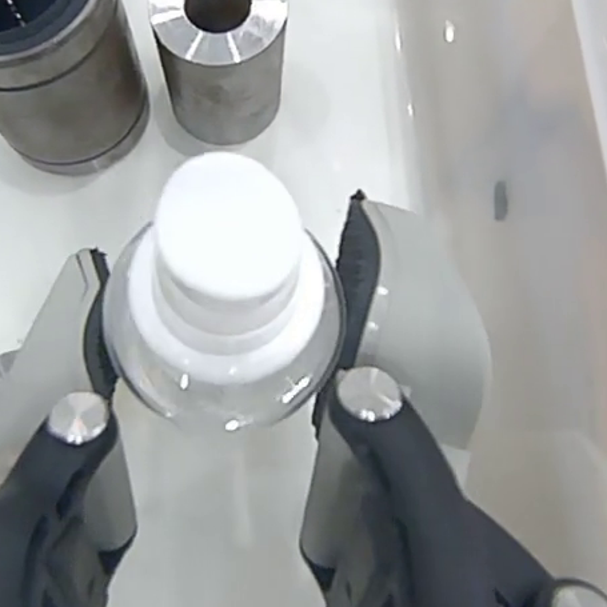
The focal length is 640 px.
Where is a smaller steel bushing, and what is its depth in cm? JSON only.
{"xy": [222, 44], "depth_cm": 17.0}
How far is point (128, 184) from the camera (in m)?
0.21
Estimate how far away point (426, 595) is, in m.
0.07
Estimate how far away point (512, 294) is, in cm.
15.0
